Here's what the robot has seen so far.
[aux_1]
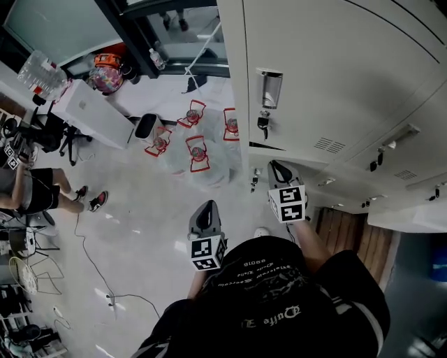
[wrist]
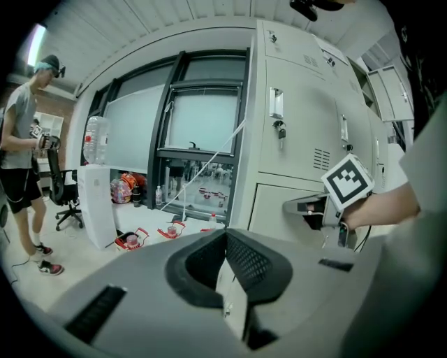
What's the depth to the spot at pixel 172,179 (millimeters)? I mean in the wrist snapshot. Estimated at 1177 mm.
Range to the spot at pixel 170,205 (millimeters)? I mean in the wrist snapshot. Maybe 1156 mm.
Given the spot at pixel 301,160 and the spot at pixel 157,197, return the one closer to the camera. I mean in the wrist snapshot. Looks like the spot at pixel 301,160.
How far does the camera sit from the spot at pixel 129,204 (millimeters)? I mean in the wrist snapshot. Roughly 994 mm from the viewpoint.
